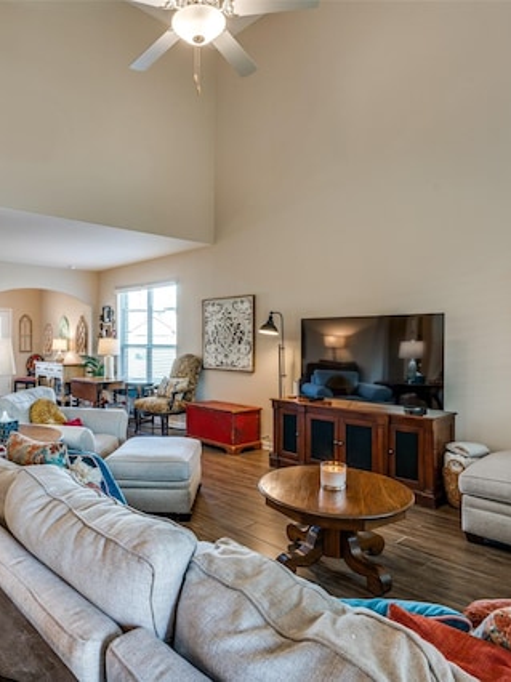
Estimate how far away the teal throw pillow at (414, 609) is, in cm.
102.0
